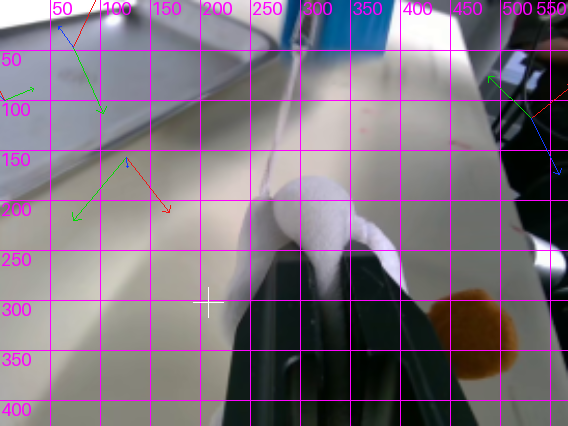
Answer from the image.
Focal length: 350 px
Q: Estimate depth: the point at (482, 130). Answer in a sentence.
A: That's 0.334 metres.
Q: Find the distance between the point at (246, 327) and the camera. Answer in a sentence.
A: It's roughly 0.064 metres from the lens.
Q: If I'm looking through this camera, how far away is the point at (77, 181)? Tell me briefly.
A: Approximately 0.184 metres.
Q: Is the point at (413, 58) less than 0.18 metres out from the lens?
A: nope
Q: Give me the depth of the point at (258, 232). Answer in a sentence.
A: It's about 0.094 metres away.
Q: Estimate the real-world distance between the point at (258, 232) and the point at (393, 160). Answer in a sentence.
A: They're about 0.198 metres apart.
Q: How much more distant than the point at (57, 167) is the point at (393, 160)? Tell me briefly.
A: 0.077 metres more distance.
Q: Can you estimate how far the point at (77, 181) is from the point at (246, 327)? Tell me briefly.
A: 0.164 metres or so.
